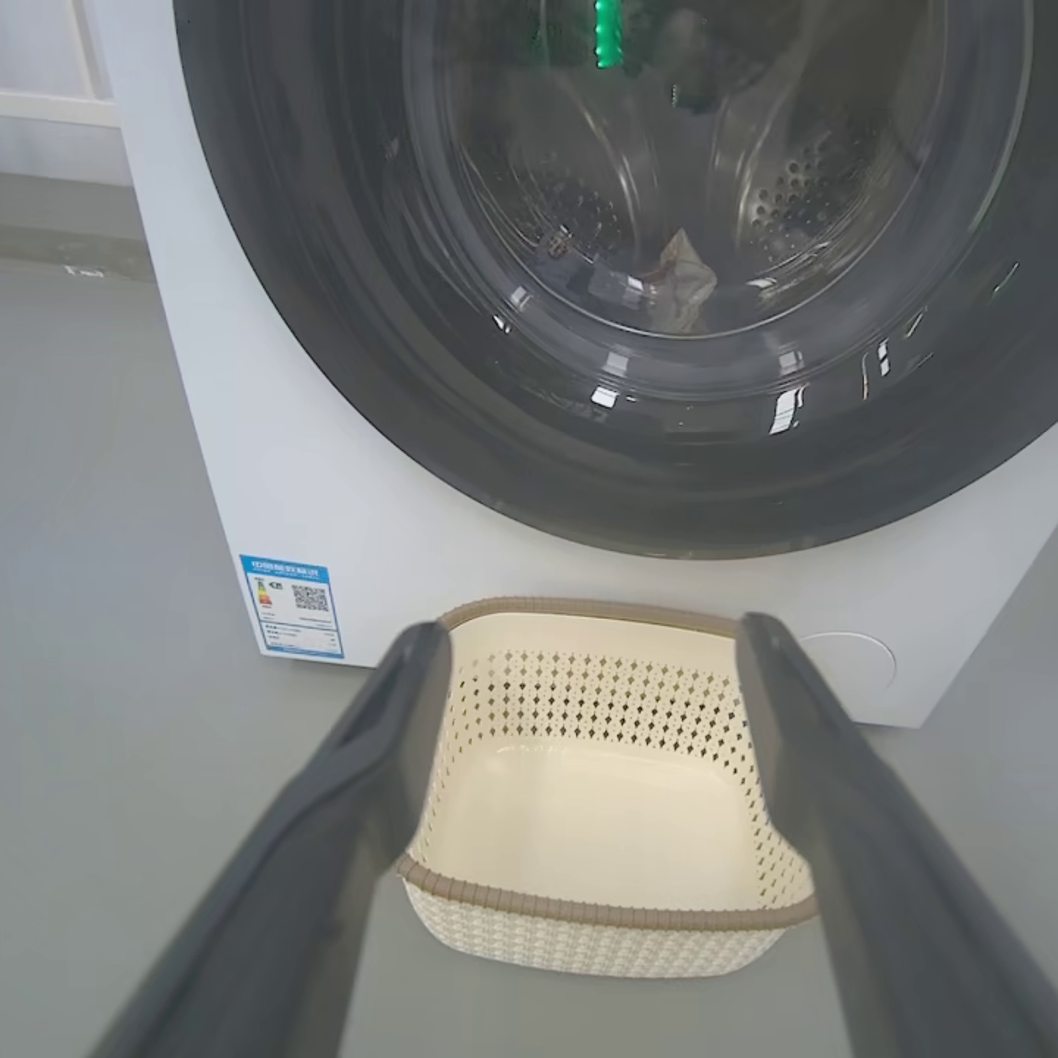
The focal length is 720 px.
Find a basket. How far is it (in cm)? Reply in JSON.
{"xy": [603, 864], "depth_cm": 50.7}
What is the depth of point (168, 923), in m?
0.436
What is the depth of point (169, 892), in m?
0.449
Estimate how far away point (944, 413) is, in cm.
37.5
